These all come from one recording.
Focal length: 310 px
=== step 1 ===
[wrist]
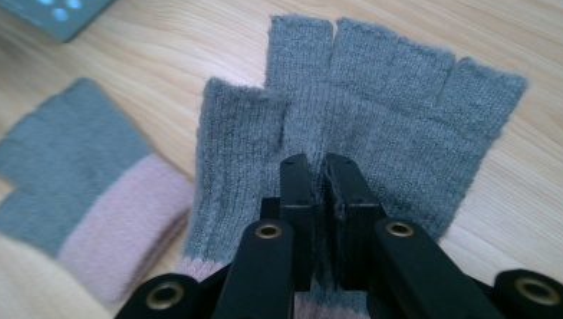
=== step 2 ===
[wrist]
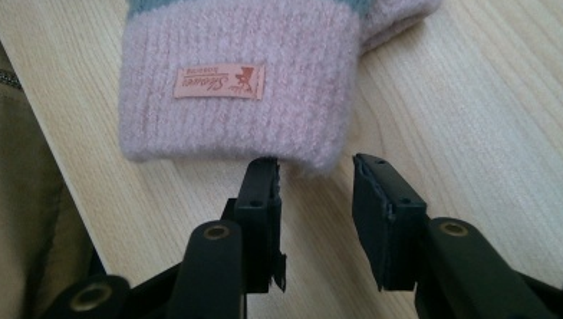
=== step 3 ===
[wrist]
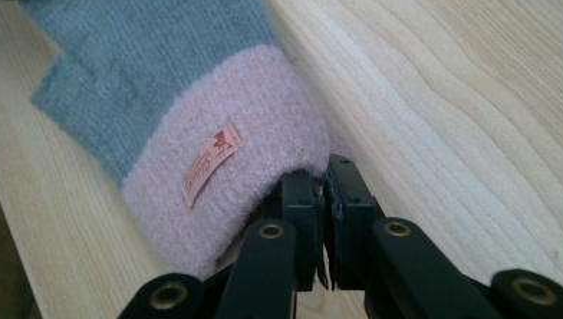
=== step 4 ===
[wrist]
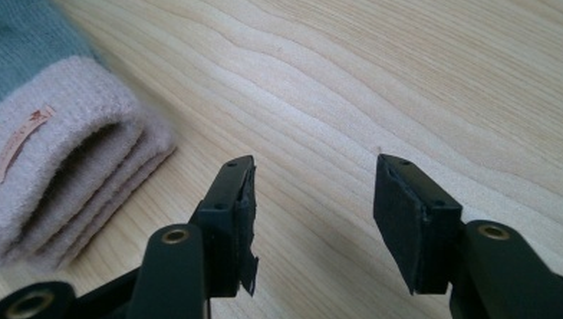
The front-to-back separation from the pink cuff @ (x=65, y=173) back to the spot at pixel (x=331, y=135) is 2.4 cm.
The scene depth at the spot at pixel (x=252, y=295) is 12.3 cm.
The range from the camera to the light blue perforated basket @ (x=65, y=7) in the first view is 26.7 cm.
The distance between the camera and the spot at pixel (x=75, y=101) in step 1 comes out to 24.2 cm.
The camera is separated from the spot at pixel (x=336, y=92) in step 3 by 16.6 cm.
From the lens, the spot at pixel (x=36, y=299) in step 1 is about 19.1 cm away.
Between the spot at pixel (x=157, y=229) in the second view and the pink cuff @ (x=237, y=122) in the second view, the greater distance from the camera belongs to the spot at pixel (x=157, y=229) in the second view.
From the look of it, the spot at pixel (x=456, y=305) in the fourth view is 6.8 cm from the camera.
